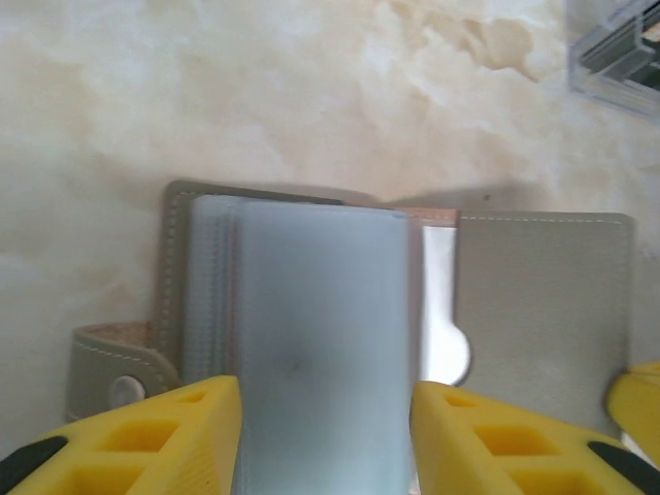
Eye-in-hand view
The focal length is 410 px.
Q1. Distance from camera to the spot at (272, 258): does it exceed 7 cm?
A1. yep

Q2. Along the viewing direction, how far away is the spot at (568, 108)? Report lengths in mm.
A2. about 193 mm

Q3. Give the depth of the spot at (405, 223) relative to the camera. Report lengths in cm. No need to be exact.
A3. about 14 cm

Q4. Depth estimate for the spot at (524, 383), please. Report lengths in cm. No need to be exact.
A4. about 14 cm

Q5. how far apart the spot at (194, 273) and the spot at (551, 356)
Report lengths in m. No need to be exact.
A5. about 0.12 m

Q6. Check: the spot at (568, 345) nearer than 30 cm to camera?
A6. yep

